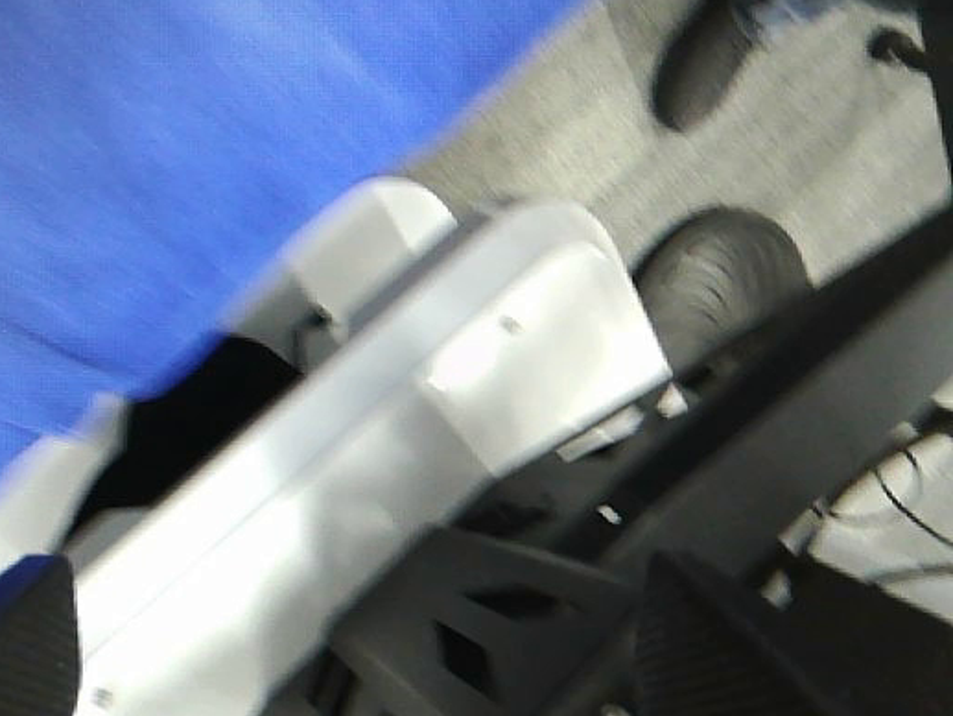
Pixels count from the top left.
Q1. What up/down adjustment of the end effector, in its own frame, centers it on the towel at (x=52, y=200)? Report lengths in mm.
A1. 38 millimeters up.

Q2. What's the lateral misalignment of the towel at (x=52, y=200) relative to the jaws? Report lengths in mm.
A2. 67 millimeters left.

